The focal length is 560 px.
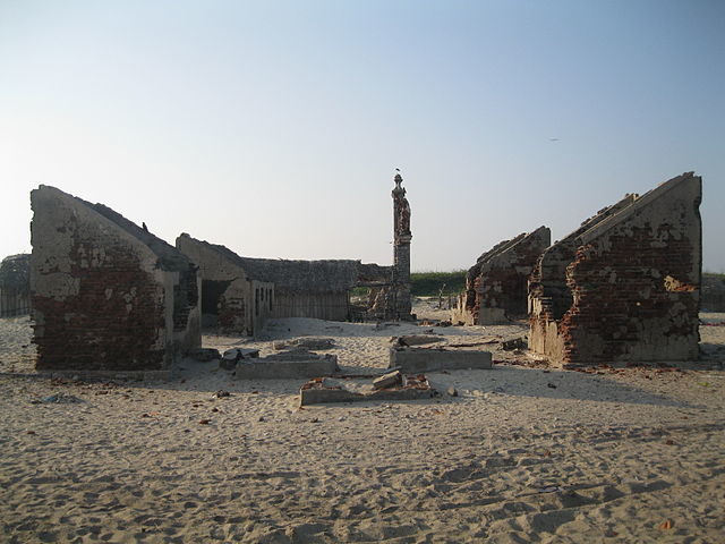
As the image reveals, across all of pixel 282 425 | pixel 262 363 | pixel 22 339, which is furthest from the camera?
pixel 22 339

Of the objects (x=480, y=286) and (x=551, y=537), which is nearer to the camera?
(x=551, y=537)

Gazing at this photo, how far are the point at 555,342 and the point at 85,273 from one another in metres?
9.06

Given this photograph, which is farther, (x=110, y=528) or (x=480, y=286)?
(x=480, y=286)

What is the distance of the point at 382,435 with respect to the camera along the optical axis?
6.32 metres

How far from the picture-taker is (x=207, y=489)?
488 centimetres

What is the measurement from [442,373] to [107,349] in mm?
6101

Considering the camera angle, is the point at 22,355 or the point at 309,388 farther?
the point at 22,355

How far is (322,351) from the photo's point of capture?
14266 millimetres

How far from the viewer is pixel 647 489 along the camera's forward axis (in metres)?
4.82

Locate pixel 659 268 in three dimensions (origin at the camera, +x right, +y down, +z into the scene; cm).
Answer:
(563, -8, 1056)

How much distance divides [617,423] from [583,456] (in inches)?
51.7

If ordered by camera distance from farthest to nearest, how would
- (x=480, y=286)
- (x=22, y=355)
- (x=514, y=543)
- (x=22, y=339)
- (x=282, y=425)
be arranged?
(x=480, y=286)
(x=22, y=339)
(x=22, y=355)
(x=282, y=425)
(x=514, y=543)

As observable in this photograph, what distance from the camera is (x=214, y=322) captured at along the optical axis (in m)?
18.3

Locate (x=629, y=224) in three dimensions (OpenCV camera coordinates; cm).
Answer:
(504, -89, 1055)

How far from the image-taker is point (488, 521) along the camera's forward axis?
431cm

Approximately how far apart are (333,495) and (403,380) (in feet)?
13.5

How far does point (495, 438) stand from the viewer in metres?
6.13

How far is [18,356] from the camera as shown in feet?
39.6

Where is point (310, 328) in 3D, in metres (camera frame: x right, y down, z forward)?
(-1.90, 2.07, 20.56)

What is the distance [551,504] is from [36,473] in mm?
4595

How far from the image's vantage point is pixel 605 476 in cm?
507

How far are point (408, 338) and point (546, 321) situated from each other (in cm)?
417
